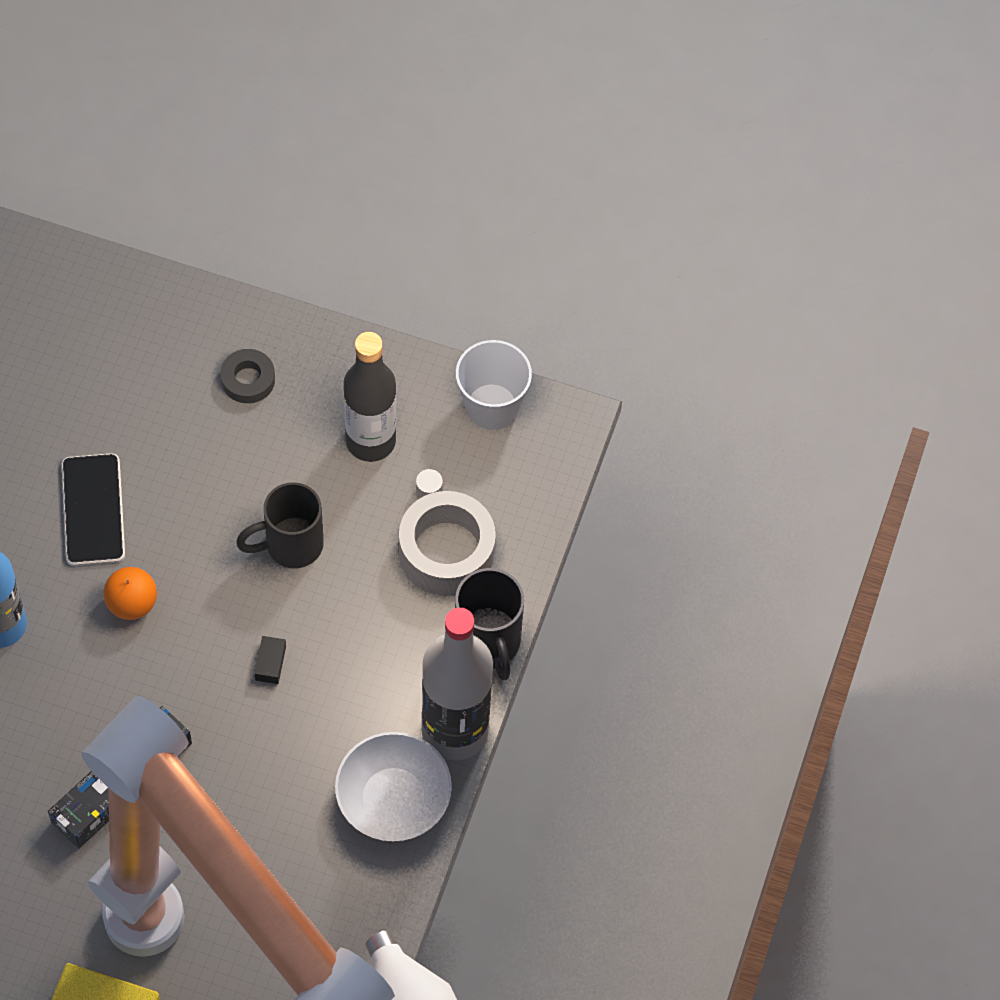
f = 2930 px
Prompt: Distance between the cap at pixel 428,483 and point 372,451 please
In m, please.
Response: 0.08 meters

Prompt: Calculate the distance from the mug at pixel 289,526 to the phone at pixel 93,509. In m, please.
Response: 0.23 meters

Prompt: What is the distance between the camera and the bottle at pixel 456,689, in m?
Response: 3.13 meters

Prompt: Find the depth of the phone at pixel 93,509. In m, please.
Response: 3.42 meters

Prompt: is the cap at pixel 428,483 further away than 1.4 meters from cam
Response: yes

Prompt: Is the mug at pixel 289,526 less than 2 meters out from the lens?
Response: no

